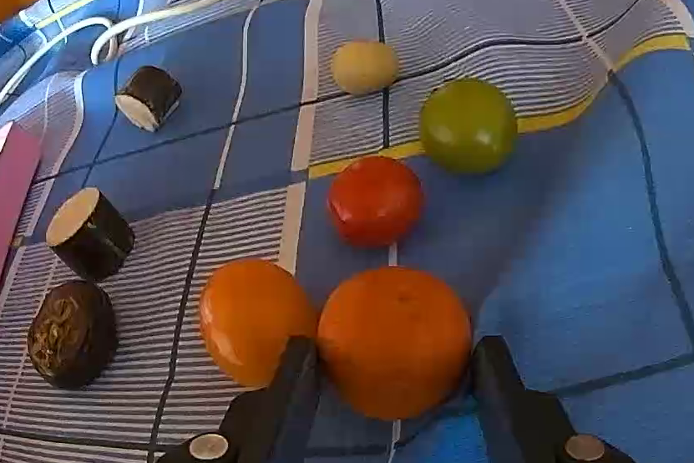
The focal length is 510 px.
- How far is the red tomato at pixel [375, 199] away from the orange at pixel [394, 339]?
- 5.9 cm
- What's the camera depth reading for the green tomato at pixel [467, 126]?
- 16.2 cm
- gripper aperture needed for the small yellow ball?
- 3.0 cm
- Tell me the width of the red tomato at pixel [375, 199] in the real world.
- 3.0 cm
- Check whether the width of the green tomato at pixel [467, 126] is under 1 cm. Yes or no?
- no
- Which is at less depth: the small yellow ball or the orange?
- the orange
